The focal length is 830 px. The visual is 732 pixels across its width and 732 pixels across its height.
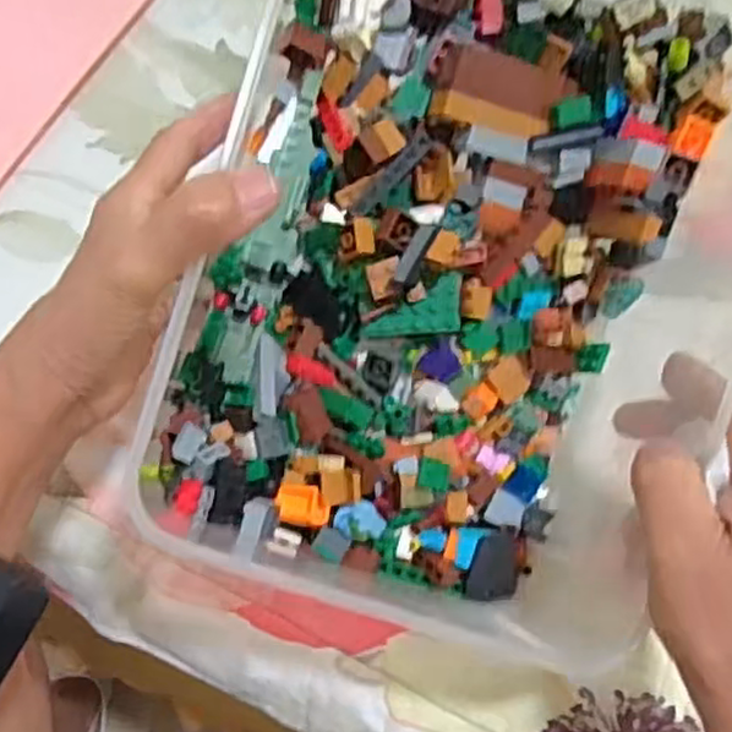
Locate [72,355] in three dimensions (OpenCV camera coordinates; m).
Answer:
(-0.110, -0.003, 0.304)

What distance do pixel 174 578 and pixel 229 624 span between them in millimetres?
38

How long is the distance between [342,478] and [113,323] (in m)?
0.147

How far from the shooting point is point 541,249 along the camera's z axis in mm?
446

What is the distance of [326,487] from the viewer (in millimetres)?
403

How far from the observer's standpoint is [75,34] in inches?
21.98

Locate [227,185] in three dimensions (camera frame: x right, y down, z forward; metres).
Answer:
(-0.050, -0.058, 0.298)

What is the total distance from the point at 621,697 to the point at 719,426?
6.10 inches

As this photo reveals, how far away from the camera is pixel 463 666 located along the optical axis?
0.414m

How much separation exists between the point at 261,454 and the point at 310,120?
16.0cm

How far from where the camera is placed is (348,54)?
43.6cm

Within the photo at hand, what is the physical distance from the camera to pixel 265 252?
405mm

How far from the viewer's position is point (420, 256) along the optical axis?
41.0cm

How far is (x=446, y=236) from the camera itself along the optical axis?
41.3 centimetres

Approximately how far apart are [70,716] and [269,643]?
0.395m

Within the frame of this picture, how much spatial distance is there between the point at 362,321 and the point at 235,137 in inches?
5.38

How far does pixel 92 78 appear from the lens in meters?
0.548

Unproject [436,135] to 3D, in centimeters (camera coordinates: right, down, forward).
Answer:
(2.7, -10.1, 43.2)
